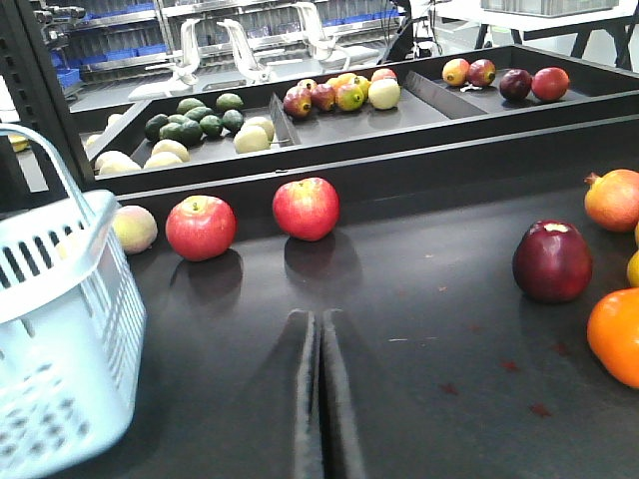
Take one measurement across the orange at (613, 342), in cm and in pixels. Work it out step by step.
Physical span: about 7.2 cm
Edges: (613, 291), (613, 375)
Apparent span = 375 - 291 = 84 px
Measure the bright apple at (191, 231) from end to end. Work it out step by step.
Physical span: about 9.8 cm
Edges: (169, 243), (232, 211)
Apparent span = sqrt((232 - 169)^2 + (243 - 211)^2) = 71 px
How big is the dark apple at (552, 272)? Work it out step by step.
Physical span: about 8.6 cm
Edges: (552, 221), (552, 302)
Apparent span = 302 - 221 = 81 px
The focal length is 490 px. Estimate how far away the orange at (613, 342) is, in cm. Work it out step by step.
Depth = focal length * physical span / apparent span = 490 * 7.2 / 84 = 42.0 cm
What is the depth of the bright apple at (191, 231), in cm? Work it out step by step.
Depth = focal length * physical span / apparent span = 490 * 9.8 / 71 = 67.6 cm
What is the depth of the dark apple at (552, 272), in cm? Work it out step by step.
Depth = focal length * physical span / apparent span = 490 * 8.6 / 81 = 52.0 cm
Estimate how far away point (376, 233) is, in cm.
74.2
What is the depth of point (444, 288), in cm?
58.8
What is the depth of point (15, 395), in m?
0.370
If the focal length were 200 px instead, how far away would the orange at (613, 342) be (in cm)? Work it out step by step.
Depth = focal length * physical span / apparent span = 200 * 7.2 / 84 = 17.1 cm
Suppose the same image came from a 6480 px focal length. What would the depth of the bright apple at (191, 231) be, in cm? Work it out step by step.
Depth = focal length * physical span / apparent span = 6480 * 9.8 / 71 = 894.4 cm
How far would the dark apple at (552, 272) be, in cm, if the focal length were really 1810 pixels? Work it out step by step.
Depth = focal length * physical span / apparent span = 1810 * 8.6 / 81 = 192.2 cm
